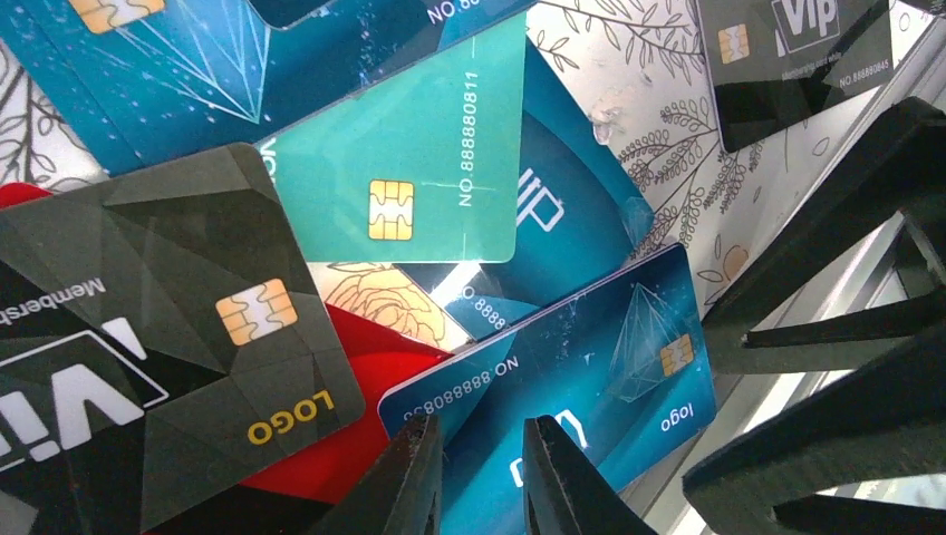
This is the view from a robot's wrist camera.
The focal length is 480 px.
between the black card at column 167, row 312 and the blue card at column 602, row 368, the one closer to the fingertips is the blue card.
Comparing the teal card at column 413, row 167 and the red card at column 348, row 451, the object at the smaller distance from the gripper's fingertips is the red card.
